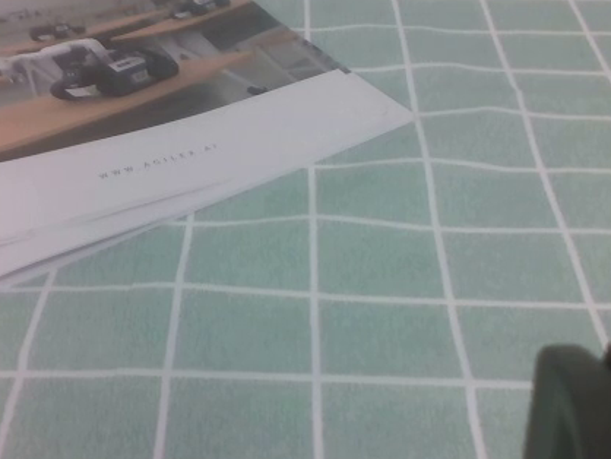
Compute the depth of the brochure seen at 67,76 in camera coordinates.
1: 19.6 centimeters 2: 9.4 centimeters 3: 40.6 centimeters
3: 40.6 centimeters
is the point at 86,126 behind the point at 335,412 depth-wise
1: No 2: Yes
2: Yes
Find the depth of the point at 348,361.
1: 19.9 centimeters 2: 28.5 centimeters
2: 28.5 centimeters
